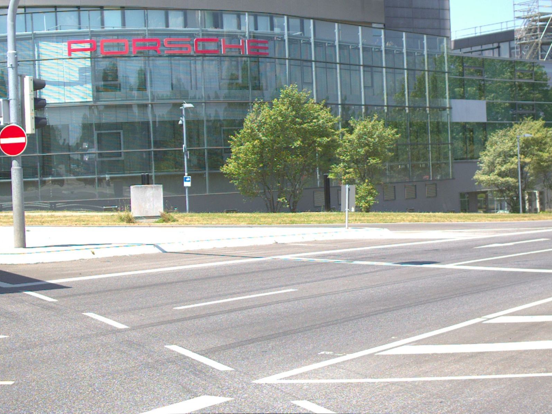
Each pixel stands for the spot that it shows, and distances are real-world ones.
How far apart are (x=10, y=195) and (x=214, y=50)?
11.7 metres

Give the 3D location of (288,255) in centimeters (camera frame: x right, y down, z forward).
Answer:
(27, 98, 2417)

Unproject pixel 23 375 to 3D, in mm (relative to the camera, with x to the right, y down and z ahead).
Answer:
(-2049, 1363, 9594)

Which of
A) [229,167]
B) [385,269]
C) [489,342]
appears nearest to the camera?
[489,342]

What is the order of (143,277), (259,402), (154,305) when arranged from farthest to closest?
(143,277) → (154,305) → (259,402)

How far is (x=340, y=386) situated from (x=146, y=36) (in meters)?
47.3

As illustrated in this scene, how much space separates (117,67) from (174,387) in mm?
46778

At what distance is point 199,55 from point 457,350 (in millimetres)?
45050

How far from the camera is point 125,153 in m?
55.2

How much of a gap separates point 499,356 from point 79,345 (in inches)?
156

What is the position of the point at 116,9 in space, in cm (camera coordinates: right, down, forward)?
(-730, -899, 5408)

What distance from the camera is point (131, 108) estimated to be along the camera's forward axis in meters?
55.1

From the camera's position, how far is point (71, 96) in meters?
54.5

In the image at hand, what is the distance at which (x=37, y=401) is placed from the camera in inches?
335

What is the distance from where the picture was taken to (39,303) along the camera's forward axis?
15.1 m

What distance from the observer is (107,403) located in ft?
27.9

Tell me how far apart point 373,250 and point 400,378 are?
16485 mm

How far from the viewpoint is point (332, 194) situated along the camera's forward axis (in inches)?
2468

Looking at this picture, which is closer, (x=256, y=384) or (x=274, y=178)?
(x=256, y=384)

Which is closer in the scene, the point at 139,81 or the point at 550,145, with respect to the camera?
the point at 139,81

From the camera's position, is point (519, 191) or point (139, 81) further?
point (519, 191)

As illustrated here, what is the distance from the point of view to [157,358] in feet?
35.3

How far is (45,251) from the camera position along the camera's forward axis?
21870mm
